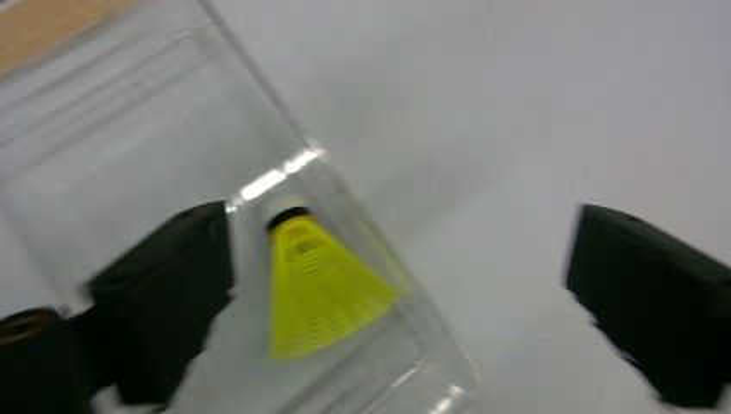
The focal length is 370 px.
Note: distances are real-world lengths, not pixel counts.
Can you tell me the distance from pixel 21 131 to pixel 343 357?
23.1 centimetres

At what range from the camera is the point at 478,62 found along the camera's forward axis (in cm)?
24.4

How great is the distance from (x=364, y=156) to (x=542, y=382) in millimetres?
165

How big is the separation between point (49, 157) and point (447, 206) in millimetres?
237

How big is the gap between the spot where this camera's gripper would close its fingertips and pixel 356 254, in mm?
106

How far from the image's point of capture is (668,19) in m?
0.259

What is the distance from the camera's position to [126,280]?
6.2 centimetres

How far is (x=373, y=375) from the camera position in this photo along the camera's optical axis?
0.204 meters

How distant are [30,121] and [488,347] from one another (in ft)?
0.985

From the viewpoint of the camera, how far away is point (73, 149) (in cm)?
21.9

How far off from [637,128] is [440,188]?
13.9cm

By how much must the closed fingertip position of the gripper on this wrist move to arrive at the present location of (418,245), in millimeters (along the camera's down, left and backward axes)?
(17, -21, -107)

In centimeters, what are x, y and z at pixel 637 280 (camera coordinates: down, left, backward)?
(1.5, -5.4, -7.3)

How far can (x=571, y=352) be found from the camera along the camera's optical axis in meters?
0.213

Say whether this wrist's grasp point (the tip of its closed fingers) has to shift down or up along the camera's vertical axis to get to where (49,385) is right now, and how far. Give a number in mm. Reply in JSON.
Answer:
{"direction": "down", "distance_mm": 19}

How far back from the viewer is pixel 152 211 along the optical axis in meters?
0.215

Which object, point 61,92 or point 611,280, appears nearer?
point 611,280

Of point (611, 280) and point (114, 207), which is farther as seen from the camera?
point (114, 207)

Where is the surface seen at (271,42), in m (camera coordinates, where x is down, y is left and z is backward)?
(-0.105, 0.059, -0.238)

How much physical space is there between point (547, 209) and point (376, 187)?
0.106m

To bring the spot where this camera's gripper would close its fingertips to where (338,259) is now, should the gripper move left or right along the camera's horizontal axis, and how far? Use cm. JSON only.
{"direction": "left", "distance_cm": 2.3}

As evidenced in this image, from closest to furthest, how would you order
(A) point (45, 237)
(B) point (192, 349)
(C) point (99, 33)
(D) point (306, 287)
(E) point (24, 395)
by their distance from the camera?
(E) point (24, 395) < (B) point (192, 349) < (D) point (306, 287) < (A) point (45, 237) < (C) point (99, 33)

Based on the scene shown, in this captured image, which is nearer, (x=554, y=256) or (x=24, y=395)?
(x=24, y=395)

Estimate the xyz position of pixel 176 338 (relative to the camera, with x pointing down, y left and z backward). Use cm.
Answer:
(2.5, 3.5, -7.0)

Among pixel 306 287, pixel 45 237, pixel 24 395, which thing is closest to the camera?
pixel 24 395

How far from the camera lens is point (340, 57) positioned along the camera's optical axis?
239 millimetres

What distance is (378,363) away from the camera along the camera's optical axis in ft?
0.672
